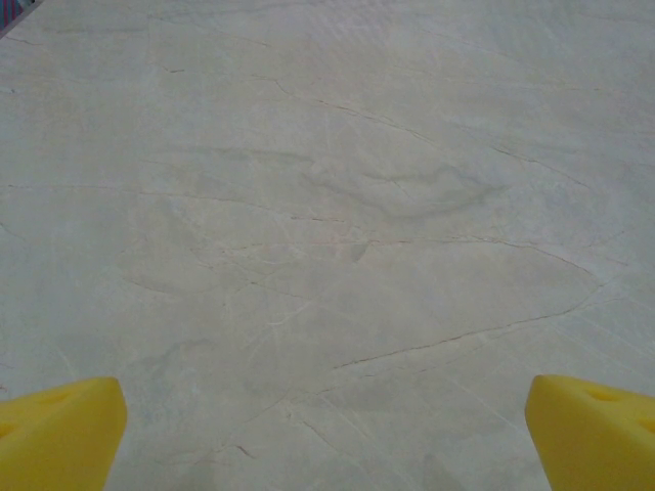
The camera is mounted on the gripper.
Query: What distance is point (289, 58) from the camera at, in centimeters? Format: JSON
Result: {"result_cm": 26.7}
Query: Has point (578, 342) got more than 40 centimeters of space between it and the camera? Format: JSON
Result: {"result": false}
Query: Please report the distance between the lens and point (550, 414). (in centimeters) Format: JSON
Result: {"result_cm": 8.5}
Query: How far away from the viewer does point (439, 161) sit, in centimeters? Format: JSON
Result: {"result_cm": 21.0}
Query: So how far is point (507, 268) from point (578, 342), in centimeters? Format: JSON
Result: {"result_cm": 3.8}
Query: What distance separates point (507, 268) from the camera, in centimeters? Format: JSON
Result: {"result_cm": 17.1}
